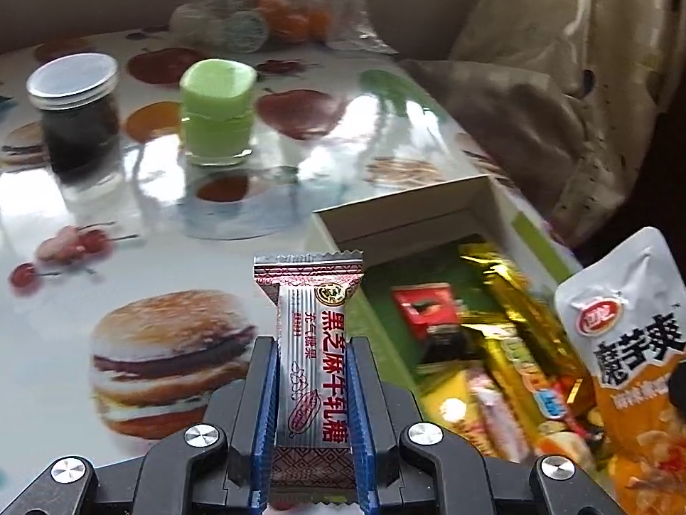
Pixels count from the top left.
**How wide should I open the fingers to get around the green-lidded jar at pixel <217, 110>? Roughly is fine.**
2 in

